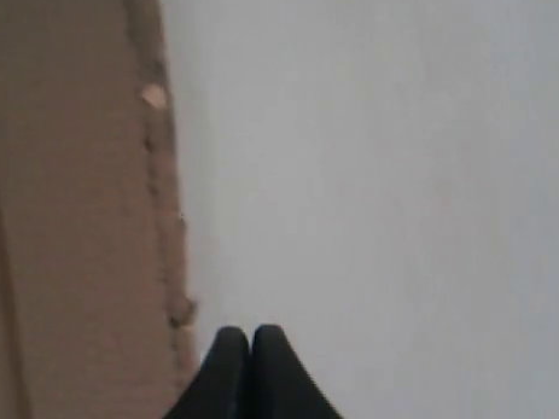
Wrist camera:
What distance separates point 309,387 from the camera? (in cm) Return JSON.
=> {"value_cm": 9}
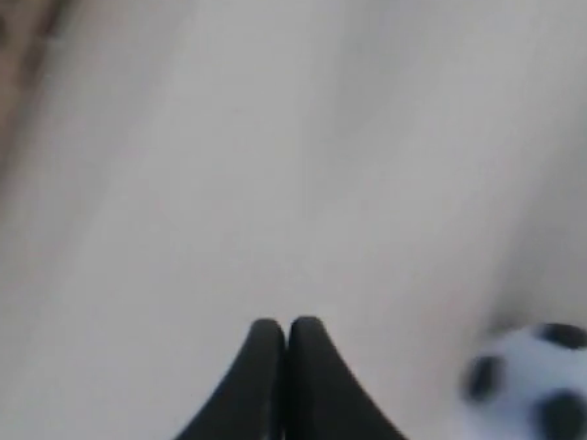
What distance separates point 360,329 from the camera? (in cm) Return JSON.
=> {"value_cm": 14}
